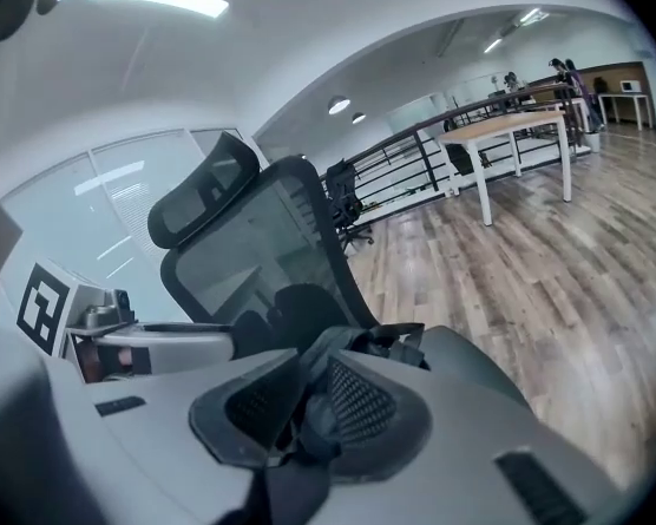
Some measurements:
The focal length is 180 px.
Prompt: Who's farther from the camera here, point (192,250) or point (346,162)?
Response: point (346,162)

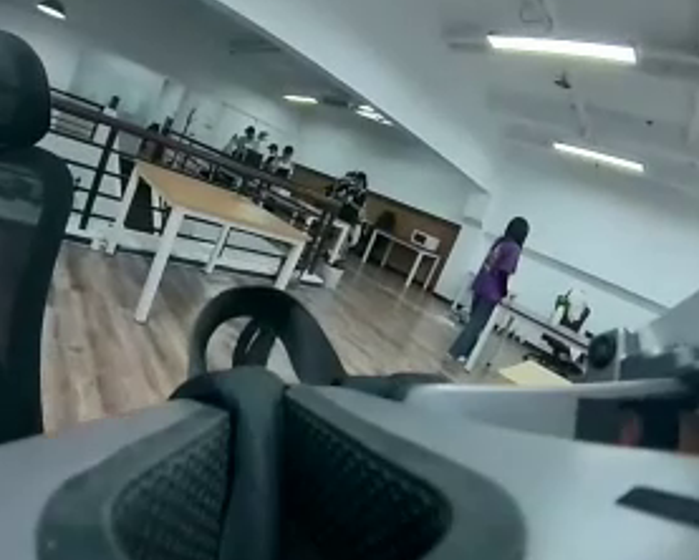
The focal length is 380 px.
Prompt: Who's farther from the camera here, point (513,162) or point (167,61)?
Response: point (513,162)

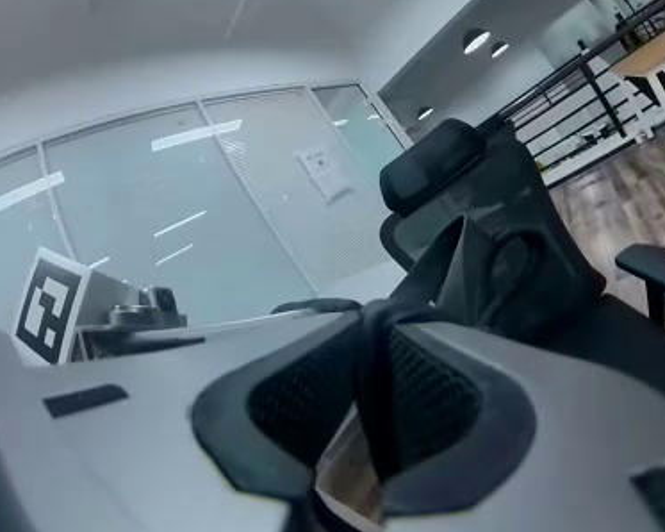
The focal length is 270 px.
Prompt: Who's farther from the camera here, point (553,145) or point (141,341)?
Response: point (553,145)

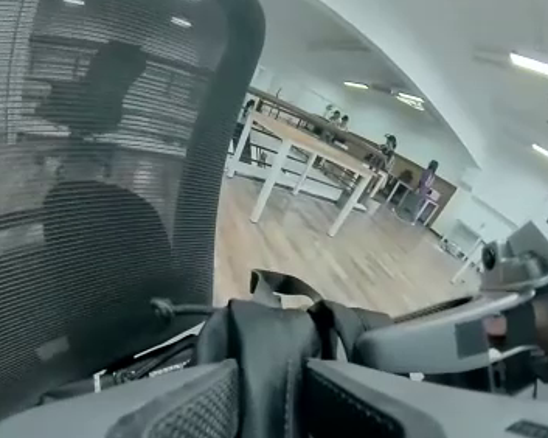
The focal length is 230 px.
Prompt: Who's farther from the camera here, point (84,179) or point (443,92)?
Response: point (443,92)

